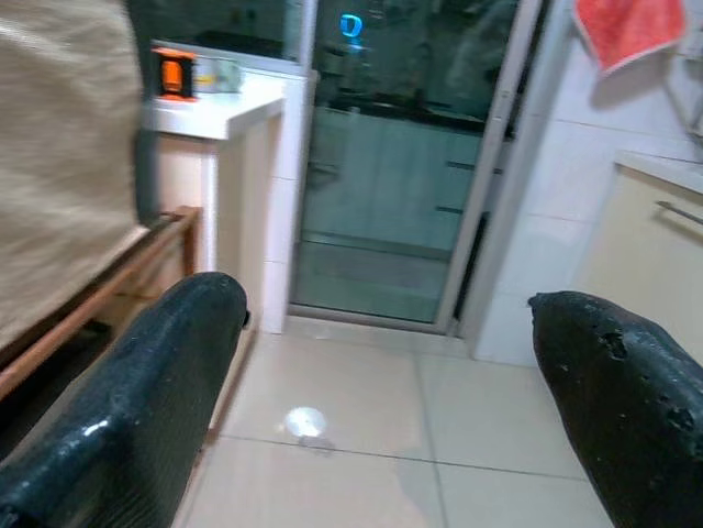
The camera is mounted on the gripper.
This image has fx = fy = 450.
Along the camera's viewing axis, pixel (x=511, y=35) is 116 cm out.
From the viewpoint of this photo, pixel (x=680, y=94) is 105 cm away.
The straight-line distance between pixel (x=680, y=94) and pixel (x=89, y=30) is 123 cm.
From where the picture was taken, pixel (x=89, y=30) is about 41 cm away.
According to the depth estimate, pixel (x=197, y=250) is 79 cm from the camera.
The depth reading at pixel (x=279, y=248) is 127 cm.
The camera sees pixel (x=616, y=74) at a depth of 105 cm.
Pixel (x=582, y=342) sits 8 cm from the camera.
